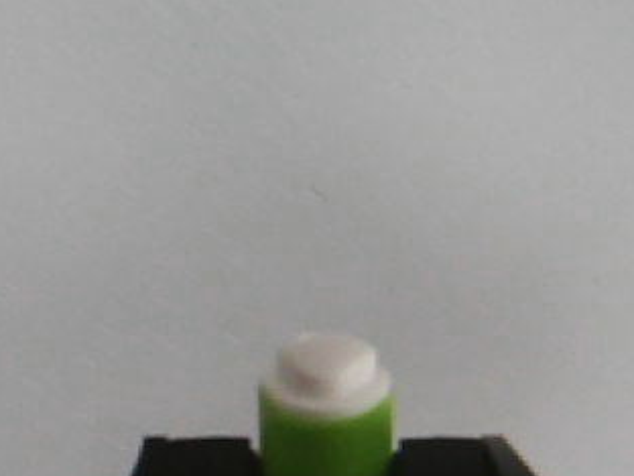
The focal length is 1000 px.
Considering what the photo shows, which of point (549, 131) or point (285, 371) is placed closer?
point (285, 371)

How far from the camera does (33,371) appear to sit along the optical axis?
246mm

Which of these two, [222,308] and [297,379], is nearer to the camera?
[297,379]

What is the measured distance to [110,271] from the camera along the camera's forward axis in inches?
9.85

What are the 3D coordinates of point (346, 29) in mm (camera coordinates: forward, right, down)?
(259, 8, -54)

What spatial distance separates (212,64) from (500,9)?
76mm

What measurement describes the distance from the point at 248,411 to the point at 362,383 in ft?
0.449

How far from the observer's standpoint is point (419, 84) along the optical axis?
0.840ft

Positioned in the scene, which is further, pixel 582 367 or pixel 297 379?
pixel 582 367

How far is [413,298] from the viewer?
0.246 m

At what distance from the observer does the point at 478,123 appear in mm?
254

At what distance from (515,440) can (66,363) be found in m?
0.111

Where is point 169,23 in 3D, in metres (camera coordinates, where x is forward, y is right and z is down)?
(0.261, -0.038, -0.056)

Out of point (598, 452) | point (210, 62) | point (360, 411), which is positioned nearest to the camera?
point (360, 411)

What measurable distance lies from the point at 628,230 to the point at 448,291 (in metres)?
0.047

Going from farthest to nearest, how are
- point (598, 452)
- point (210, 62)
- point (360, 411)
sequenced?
point (210, 62) > point (598, 452) > point (360, 411)

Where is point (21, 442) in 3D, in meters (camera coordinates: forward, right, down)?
(0.243, -0.072, 0.050)

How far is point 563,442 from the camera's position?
0.238 metres

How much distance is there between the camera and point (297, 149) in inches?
10.00

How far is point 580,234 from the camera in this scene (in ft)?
0.811

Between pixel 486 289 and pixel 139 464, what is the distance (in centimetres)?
15.2

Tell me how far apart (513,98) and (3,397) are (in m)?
0.147

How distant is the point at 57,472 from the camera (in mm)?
242
